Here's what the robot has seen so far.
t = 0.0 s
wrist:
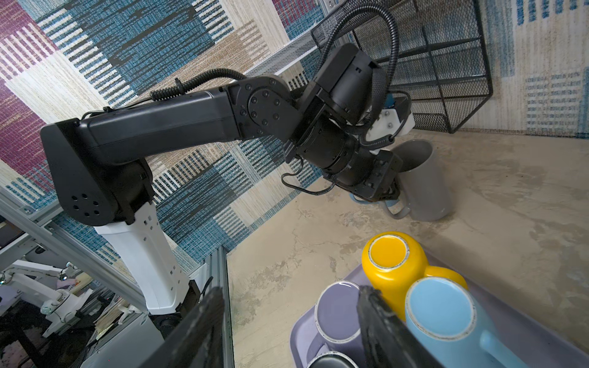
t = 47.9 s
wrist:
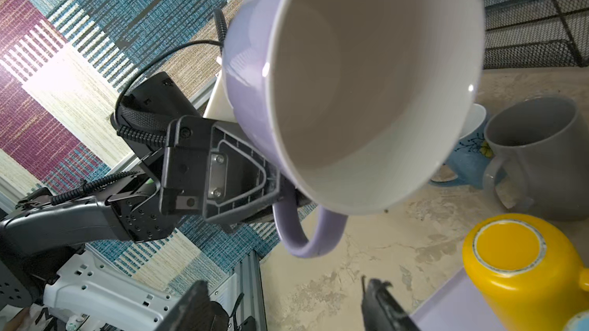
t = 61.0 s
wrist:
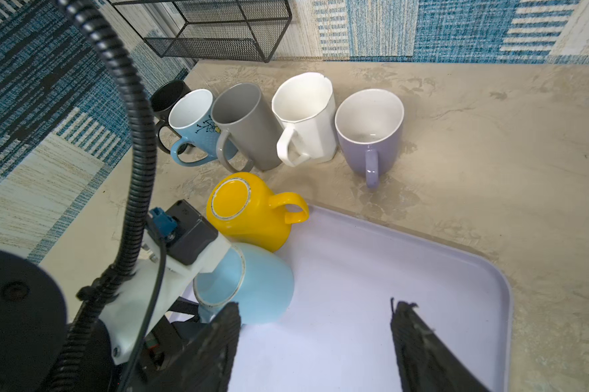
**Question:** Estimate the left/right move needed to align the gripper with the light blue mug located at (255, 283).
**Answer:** left by 5.9 cm

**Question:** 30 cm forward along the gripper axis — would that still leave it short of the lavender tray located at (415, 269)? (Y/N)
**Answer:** N

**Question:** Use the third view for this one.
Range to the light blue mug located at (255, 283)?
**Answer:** 22.8 cm

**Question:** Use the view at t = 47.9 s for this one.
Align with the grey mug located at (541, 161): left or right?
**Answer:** right

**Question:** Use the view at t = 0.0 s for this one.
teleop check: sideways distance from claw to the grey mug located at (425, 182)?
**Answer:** right by 21.3 cm

